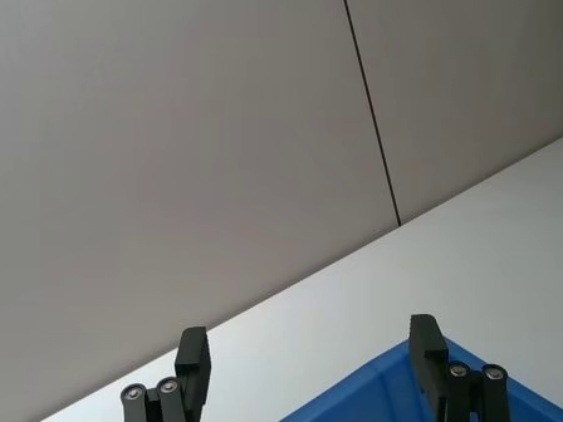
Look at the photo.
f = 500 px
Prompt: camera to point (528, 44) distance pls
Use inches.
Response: 27.6 in

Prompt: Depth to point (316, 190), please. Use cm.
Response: 60.4 cm

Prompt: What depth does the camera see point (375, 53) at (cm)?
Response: 59.8 cm

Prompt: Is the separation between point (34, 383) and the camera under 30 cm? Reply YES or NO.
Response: NO

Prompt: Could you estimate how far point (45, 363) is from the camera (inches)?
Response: 19.6 in

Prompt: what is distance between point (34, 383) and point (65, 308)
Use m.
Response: 0.079 m

